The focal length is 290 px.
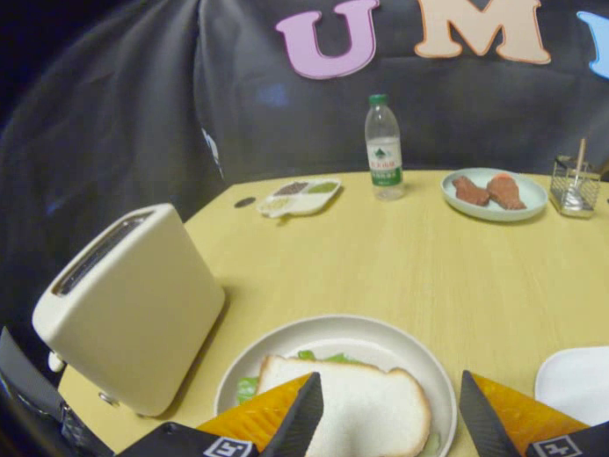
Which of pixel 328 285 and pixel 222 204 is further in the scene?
pixel 222 204

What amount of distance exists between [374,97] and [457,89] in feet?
1.16

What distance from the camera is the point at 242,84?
864mm

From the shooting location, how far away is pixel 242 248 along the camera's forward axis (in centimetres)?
51.3

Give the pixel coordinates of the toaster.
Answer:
(134, 307)

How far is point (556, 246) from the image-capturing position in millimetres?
316

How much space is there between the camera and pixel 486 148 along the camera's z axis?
2.209ft

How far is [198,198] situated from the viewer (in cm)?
98.4

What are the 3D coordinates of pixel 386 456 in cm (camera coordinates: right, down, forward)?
(4.0, 17.9, 13.4)

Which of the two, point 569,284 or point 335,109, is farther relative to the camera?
point 335,109

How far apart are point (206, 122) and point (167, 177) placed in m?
0.25

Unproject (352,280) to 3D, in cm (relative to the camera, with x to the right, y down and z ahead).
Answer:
(6.1, 7.7, 36.2)

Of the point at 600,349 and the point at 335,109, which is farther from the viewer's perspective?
the point at 335,109

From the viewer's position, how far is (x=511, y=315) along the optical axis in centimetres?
23.8

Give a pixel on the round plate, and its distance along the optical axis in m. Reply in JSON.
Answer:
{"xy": [358, 333], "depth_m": 0.259}

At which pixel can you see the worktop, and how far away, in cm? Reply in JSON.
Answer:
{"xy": [445, 276], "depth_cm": 32.5}

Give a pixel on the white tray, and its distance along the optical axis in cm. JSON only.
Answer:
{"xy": [597, 386], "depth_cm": 11.3}

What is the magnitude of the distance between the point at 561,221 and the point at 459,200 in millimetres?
212

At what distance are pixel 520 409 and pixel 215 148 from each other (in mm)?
1100

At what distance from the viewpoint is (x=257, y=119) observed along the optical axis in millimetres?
916

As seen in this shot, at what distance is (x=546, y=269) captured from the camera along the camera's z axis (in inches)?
11.06
